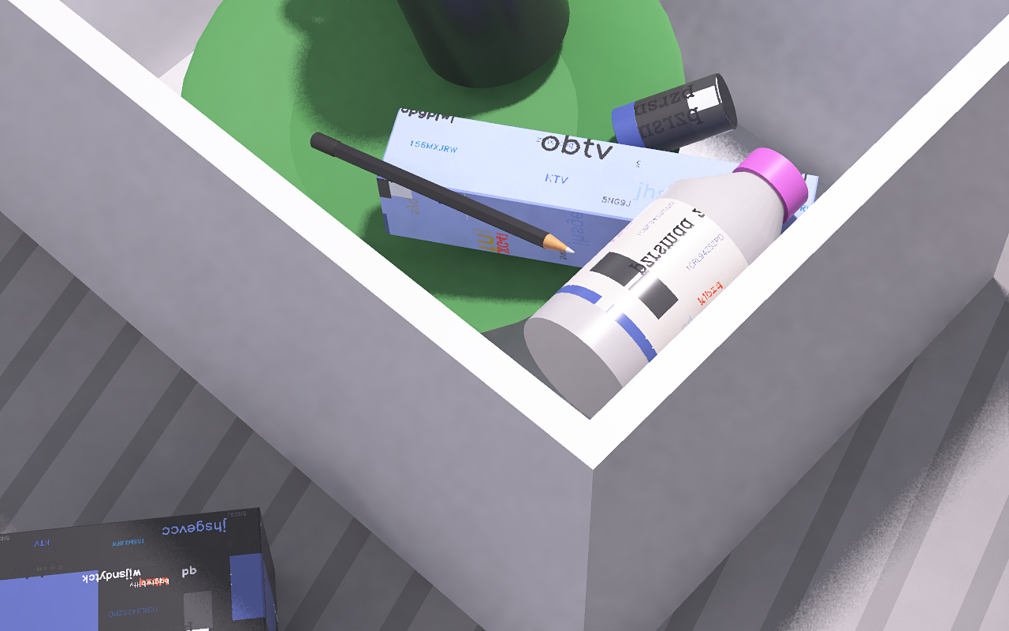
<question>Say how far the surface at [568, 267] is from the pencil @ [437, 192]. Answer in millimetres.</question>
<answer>81 mm</answer>
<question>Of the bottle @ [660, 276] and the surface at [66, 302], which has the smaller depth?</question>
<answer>the bottle @ [660, 276]</answer>
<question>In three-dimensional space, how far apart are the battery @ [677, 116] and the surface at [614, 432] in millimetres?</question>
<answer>240 mm</answer>
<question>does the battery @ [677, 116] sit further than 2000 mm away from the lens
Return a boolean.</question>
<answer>false</answer>
